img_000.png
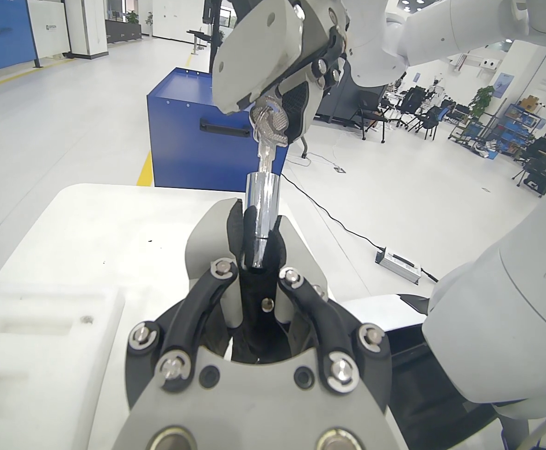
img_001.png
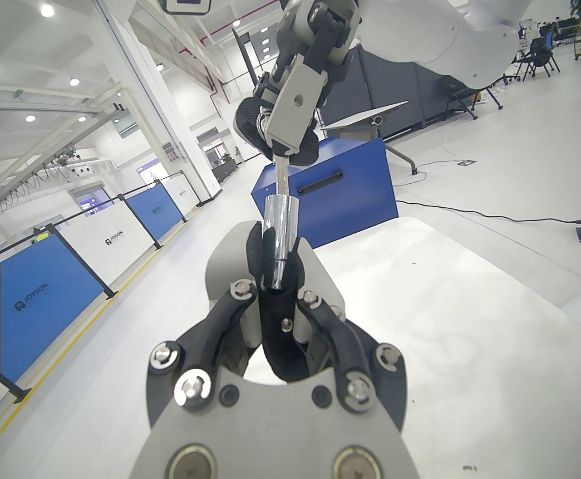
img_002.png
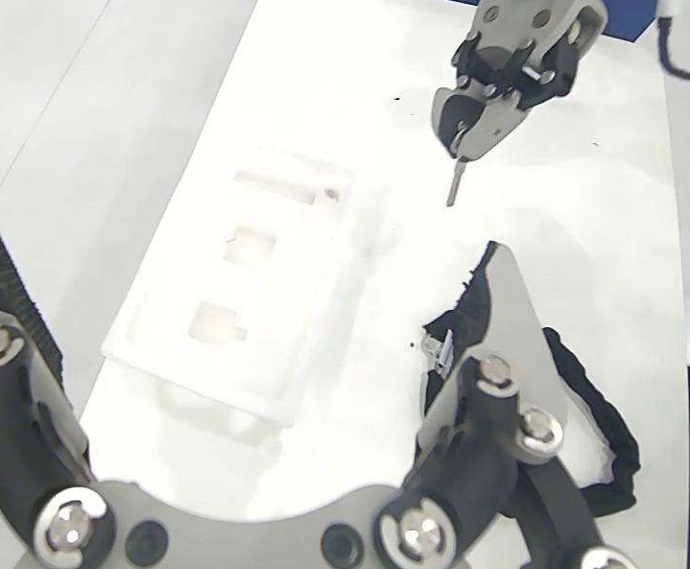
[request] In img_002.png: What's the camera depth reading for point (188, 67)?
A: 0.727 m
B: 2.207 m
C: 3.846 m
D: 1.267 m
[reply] D: 1.267 m
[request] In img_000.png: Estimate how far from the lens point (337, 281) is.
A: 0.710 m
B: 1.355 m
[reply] B: 1.355 m
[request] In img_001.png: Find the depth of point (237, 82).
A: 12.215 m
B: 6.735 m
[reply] B: 6.735 m
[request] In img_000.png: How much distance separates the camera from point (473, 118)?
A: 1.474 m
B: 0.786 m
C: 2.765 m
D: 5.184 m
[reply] D: 5.184 m
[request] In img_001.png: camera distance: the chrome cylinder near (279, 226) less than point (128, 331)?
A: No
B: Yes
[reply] B: Yes
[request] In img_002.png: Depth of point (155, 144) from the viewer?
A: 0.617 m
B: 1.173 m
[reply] B: 1.173 m
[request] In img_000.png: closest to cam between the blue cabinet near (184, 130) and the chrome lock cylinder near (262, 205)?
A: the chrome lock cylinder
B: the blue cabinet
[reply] A: the chrome lock cylinder
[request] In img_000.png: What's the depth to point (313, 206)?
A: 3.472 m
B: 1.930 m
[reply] B: 1.930 m
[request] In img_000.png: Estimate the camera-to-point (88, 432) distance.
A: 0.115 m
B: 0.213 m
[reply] B: 0.213 m
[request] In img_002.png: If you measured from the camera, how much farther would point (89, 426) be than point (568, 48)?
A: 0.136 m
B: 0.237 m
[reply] A: 0.136 m
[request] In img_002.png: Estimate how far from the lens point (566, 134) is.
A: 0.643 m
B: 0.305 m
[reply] A: 0.643 m
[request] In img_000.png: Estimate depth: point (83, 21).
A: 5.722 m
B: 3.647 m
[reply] B: 3.647 m
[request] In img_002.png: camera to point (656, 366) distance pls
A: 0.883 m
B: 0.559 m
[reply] B: 0.559 m
